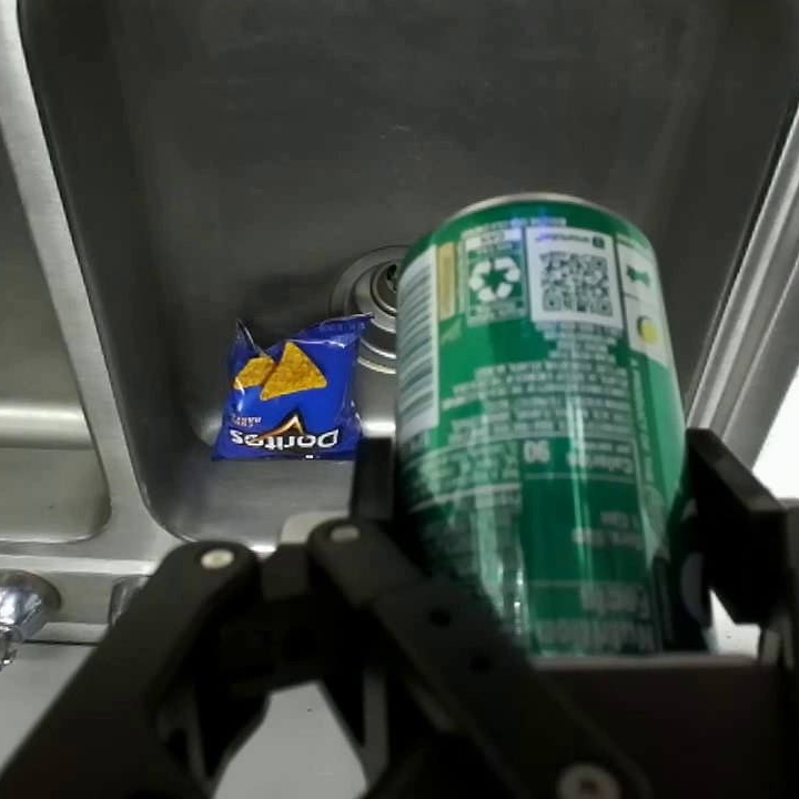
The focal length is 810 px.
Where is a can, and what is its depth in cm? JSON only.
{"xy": [545, 365], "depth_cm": 14.1}
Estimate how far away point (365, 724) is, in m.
0.109
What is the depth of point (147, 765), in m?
0.082
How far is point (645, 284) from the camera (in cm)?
15.7
